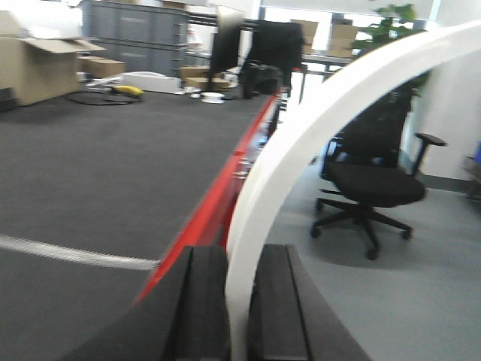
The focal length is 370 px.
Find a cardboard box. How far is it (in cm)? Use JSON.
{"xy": [39, 68], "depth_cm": 153.8}
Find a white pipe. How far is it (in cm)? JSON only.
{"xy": [348, 93], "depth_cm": 9.1}
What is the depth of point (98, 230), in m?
0.668
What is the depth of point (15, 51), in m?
1.390
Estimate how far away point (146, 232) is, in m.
0.667
